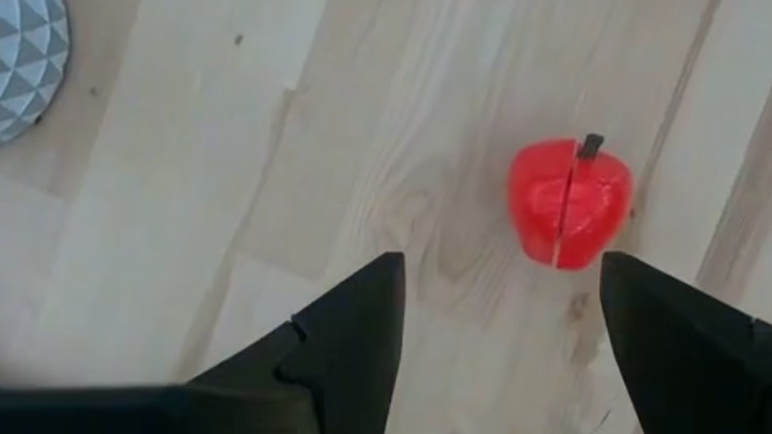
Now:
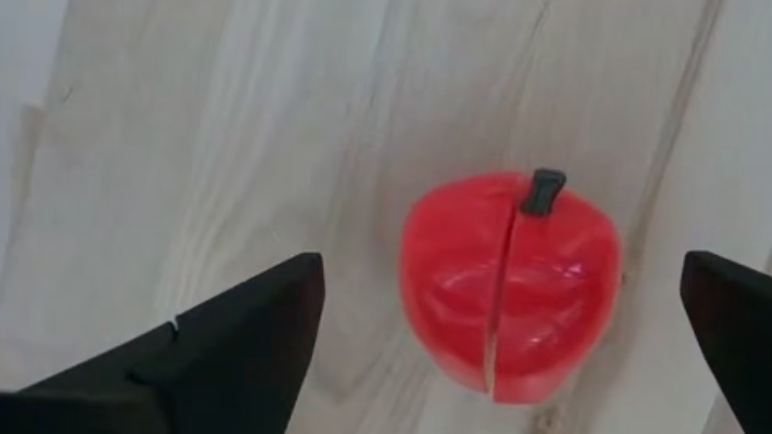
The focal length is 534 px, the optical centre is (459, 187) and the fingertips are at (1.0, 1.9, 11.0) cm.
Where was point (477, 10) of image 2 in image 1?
[554, 47]
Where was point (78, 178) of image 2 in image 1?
[309, 135]
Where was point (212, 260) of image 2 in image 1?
[382, 190]
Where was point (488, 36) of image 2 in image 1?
[561, 62]
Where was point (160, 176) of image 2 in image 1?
[357, 137]
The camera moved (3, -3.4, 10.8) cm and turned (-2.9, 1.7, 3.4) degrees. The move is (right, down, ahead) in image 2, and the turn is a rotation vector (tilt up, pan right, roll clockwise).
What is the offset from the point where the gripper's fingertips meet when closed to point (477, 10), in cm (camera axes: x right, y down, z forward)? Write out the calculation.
Same point in image 1: (554, 47)
Lens distortion: small
Without the rotation = (554, 47) rotated by (2.9, -1.7, -3.4) degrees = (530, 13)
Shift in x = 530 - 477 = 53 px
Pixels from centre = 530 - 459 = 71 px
Depth = (focal length × move right - pixels from centre × move ahead) / shift = (534 × 3 - 71 × 10.8) / 53 = (1602 - 766.8) / 53 = 835.2 / 53 = 15.8 cm
Right of the camera = (x - centre x) × depth / focal length = (477 - 459) × 15.8 / 534 = 0.5 cm
Down from the camera = (y - centre y) × depth / focal length = (10 - 187) × 15.8 / 534 = -5.2 cm
Offset = (right, down, depth) - fingertips = (0.5, -5.2, 15.8) - (1.0, 1.9, 11.0) = (-0.5, -7.1, 4.8) cm
Between the fingers? no
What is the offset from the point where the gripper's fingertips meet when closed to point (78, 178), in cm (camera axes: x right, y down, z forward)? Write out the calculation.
Same point in image 1: (309, 135)
Lens distortion: small
Without the rotation = (309, 135) rotated by (2.9, -1.7, -3.4) degrees = (287, 117)
Shift in x = 287 - 78 = 209 px
Pixels from centre = 287 - 459 = -172 px
Depth = (focal length × move right - pixels from centre × move ahead) / shift = (534 × 3 - (-172) × 10.8) / 209 = (1602 - (-1857.6)) / 209 = 3459.6 / 209 = 16.6 cm
Right of the camera ≈ -12.0 cm
Down from the camera ≈ -0.3 cm
Offset = (right, down, depth) - fingertips = (-12.0, -0.3, 16.6) - (1.0, 1.9, 11.0) = (-13.0, -2.2, 5.6) cm
Between the fingers? no
